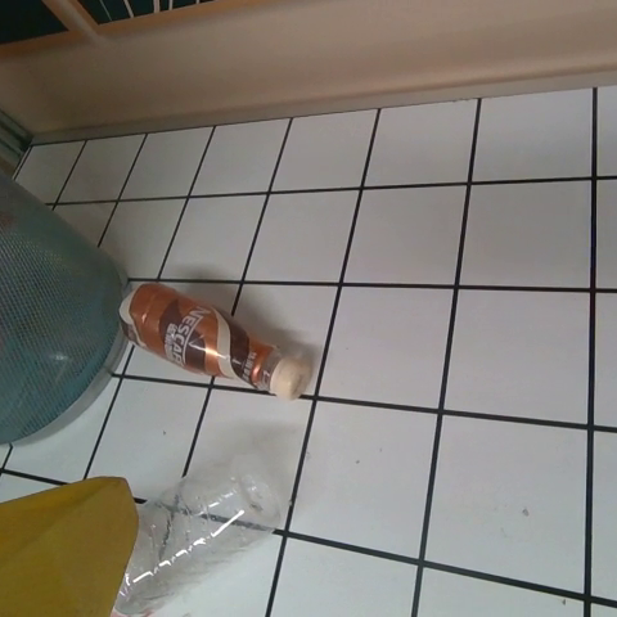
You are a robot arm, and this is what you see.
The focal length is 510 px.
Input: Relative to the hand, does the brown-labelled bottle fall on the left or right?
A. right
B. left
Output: B. left
